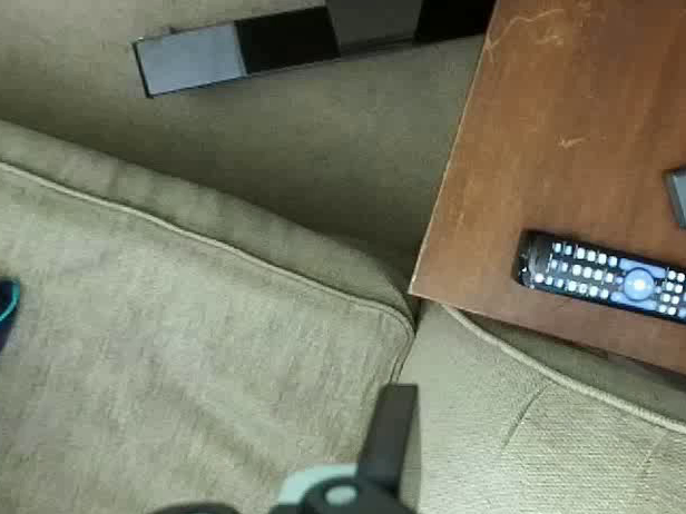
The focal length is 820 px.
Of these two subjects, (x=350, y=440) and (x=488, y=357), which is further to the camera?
(x=350, y=440)

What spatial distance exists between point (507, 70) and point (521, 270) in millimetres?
167

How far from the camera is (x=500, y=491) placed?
0.624 m

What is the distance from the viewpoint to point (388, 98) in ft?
4.056

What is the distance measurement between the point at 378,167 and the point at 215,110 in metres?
0.245

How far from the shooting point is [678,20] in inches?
26.05

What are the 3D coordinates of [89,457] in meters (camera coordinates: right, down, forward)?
(-0.249, 0.203, 0.865)

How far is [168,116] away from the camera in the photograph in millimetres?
1252

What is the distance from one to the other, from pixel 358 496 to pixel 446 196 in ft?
1.927

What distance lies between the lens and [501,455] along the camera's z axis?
63.6 cm

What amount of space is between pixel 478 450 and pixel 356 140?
681mm

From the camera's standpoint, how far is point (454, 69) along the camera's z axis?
4.035 feet

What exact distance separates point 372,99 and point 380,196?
143mm

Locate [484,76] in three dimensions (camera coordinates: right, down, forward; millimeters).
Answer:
(118, -150, 677)

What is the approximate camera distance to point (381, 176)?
124.6 cm

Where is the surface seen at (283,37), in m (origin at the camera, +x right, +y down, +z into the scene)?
(-0.078, -0.308, 1.200)

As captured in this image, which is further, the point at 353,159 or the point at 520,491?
the point at 353,159

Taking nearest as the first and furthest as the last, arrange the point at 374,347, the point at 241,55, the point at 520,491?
the point at 520,491
the point at 374,347
the point at 241,55

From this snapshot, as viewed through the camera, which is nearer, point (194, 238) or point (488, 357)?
point (488, 357)

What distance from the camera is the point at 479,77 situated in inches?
26.66

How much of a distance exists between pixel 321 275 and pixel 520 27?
322mm

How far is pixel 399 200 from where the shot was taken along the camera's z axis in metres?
1.248

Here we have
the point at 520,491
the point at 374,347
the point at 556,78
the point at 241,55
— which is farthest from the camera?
the point at 241,55
